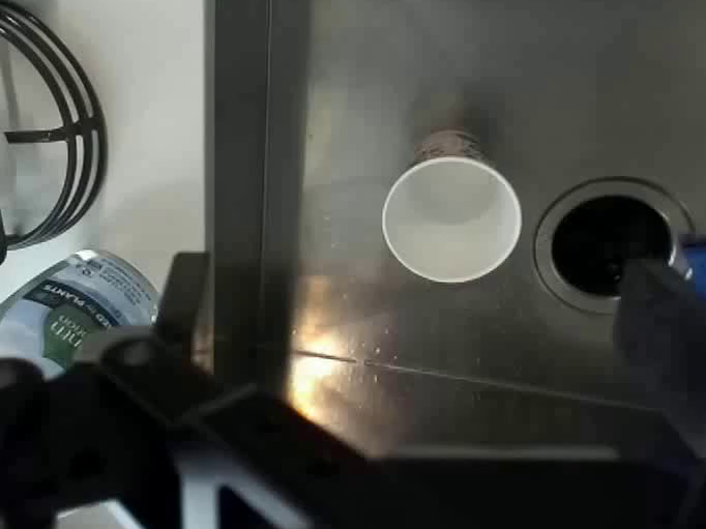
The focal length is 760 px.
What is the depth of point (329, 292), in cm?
66.3
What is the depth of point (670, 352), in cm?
13.9
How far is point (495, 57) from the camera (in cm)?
56.3
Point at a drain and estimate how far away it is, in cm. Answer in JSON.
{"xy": [606, 243], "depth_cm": 60.1}
